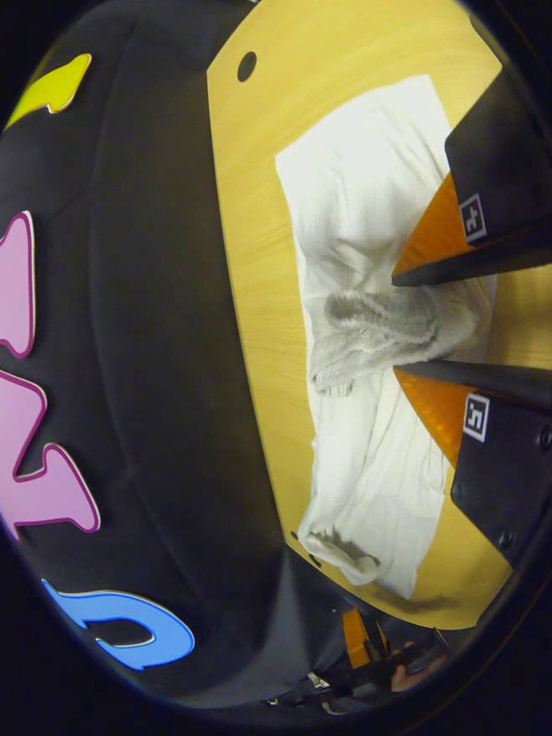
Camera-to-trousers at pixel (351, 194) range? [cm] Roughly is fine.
15
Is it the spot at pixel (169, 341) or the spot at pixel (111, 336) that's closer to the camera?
spot at pixel (111, 336)
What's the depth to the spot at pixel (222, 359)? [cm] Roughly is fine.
39
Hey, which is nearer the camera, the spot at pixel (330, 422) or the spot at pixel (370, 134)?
spot at pixel (370, 134)
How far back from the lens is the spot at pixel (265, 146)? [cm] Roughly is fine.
25
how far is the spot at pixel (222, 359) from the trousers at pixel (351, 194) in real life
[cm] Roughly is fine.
30
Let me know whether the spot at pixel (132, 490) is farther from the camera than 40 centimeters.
No
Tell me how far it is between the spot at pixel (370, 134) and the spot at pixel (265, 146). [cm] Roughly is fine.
18
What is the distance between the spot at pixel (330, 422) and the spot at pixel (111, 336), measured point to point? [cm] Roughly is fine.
29
